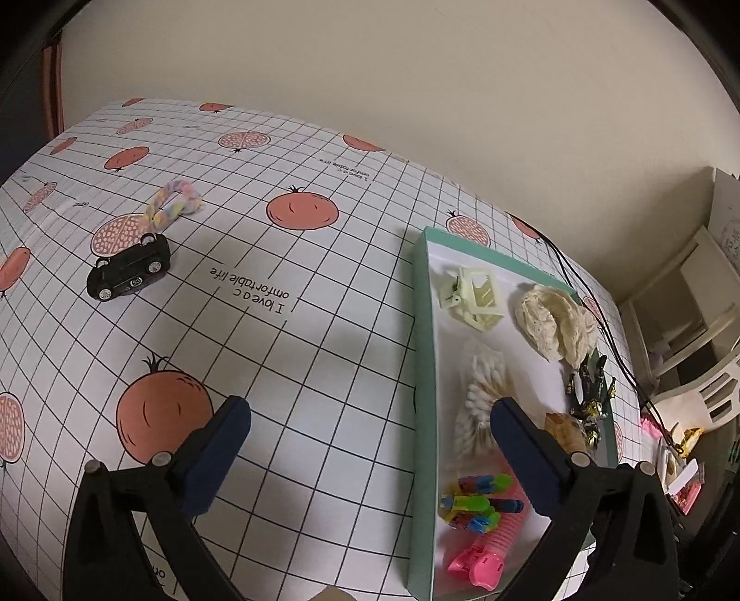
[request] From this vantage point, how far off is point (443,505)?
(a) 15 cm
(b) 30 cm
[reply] (a)
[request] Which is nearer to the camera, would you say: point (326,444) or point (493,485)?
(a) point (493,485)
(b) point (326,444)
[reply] (a)
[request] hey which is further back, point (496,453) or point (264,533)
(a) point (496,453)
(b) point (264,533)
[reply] (a)
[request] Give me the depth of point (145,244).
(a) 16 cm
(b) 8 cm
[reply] (a)
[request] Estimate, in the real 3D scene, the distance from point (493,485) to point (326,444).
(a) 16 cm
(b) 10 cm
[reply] (b)
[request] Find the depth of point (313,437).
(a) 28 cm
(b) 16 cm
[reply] (b)
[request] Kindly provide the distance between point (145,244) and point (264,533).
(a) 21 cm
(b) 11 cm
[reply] (a)
